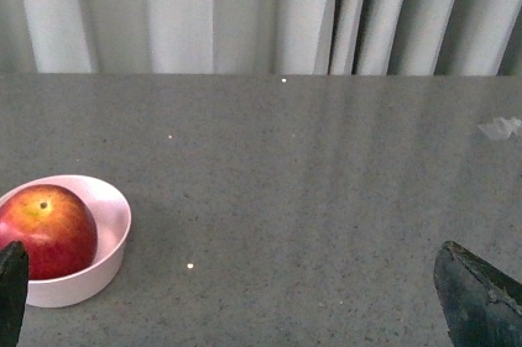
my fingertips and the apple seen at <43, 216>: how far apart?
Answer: Distance is 28.1 centimeters.
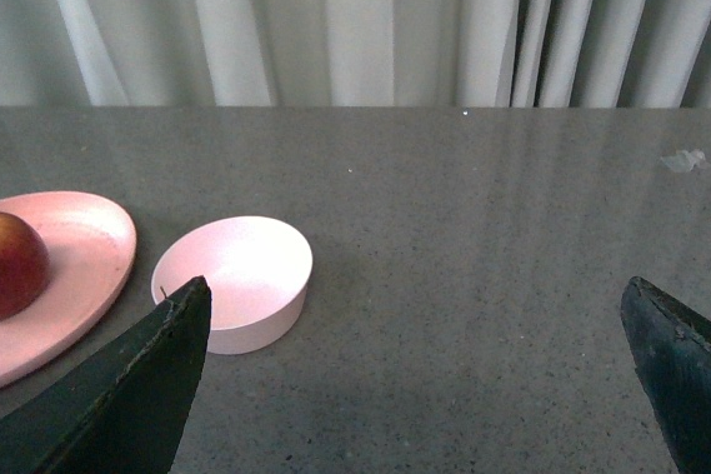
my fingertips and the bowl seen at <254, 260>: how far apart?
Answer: Distance is 35.7 centimeters.
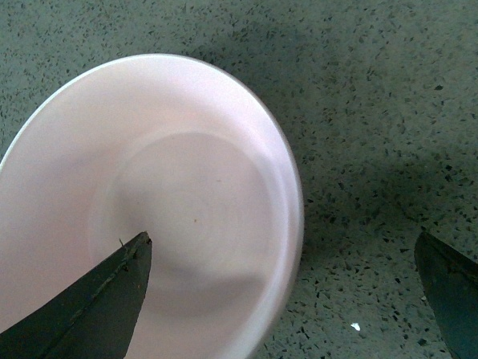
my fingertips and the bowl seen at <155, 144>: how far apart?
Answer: Distance is 8.7 centimeters.
